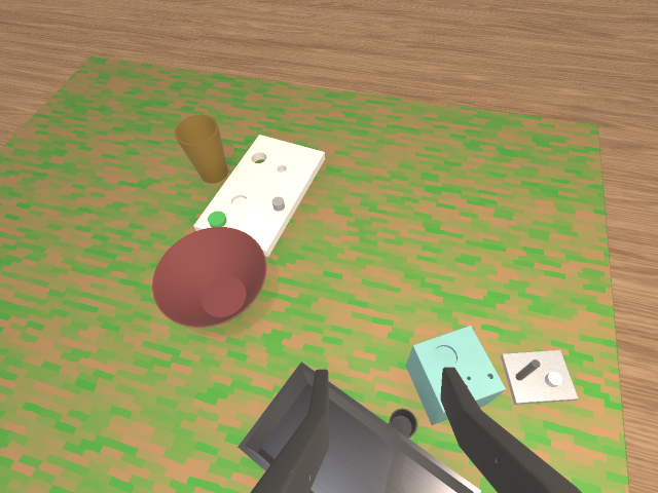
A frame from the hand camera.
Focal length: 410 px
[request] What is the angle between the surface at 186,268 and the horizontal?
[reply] 59°.
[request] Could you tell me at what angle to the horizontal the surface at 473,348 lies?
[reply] 0°.
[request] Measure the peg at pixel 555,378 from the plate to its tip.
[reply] 0.4 inches.
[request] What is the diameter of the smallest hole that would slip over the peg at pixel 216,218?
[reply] 1.1 inches.
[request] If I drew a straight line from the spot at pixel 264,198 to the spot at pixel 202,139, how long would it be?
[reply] 5.9 inches.
